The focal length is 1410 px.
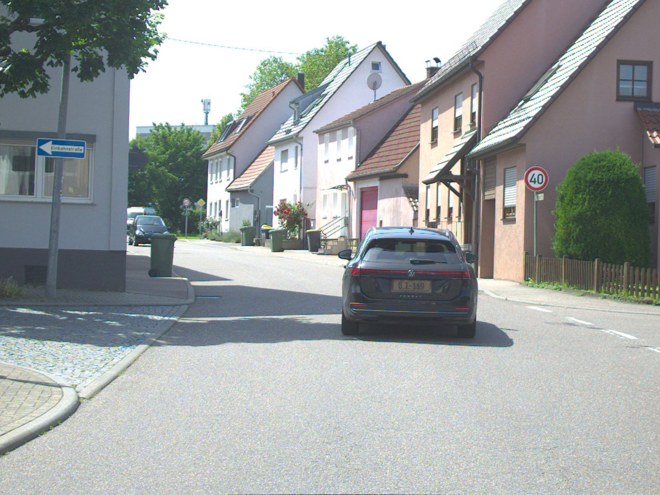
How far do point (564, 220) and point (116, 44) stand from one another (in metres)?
15.8

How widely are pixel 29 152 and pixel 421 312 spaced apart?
10741 millimetres

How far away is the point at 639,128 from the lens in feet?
114

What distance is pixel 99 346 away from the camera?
17.1 metres

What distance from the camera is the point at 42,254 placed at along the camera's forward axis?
83.1ft

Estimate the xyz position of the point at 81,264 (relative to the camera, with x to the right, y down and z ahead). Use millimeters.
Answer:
(-4492, 301, 25499)

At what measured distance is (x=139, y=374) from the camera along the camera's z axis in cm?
1470

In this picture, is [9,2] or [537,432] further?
[9,2]

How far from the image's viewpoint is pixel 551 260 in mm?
33389

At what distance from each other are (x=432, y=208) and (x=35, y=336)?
3447cm

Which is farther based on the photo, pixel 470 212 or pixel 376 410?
pixel 470 212

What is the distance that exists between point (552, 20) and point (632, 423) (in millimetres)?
29639

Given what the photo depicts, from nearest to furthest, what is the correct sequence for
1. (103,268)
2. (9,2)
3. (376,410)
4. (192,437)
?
(192,437), (376,410), (9,2), (103,268)

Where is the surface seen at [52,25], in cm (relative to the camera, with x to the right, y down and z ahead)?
(-499, -396, 2537)

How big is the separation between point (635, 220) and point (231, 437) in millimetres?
23133

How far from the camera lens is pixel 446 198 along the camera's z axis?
48154 mm

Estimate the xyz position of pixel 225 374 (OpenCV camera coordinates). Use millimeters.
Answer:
(-1091, 1320, 14769)

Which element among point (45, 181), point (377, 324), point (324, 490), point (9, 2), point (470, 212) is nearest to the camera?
point (324, 490)

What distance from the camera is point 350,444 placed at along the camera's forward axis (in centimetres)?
1016

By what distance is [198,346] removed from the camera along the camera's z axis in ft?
57.7

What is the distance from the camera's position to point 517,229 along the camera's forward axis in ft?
120

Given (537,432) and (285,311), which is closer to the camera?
(537,432)

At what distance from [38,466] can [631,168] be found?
2506 centimetres
